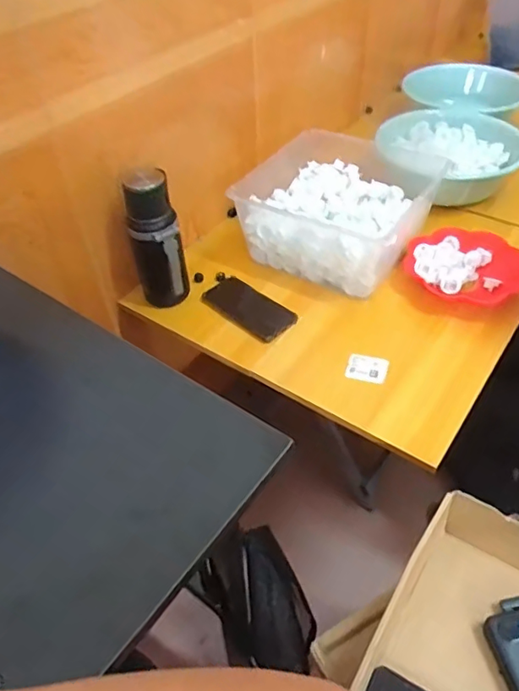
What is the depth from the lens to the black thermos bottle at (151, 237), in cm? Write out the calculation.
Edges: (140, 169), (170, 307)
Real size parallel to the image plane ≈ 22.9 cm
Size in pixels = √((170 − 140)² + (307 − 169)²) = 141 px
Focal length ≈ 530 px
Depth = focal length × real size ÷ size in pixels = 530 × 22.9 ÷ 141 = 86.1 cm
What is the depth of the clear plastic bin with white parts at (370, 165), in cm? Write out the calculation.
Edges: (245, 175), (415, 235)
Real size parallel to the image plane ≈ 34.0 cm
Size in pixels = √((415 − 245)² + (235 − 175)²) = 180 px
Depth = focal length × real size ÷ size in pixels = 530 × 34.0 ÷ 180 = 100.1 cm
